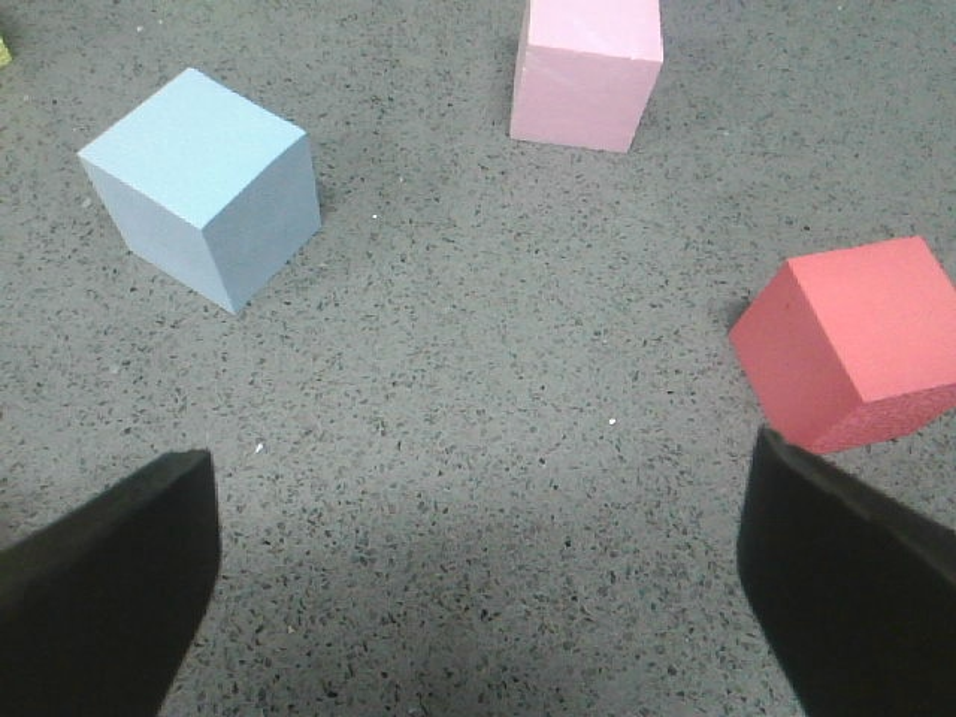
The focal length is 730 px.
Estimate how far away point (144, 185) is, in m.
0.269
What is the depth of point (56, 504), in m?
0.268
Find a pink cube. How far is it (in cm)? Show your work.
Location: (586, 69)
Opposite edges: (517, 62), (655, 78)
Size in the image = sqrt((655 - 517)^2 + (78 - 62)^2) = 139 px
Actual size ≈ 6.4 cm
Depth = focal length * actual size / size in the image = 730 * 6.4 / 139 = 33.6 cm
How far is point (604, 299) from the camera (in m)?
0.336
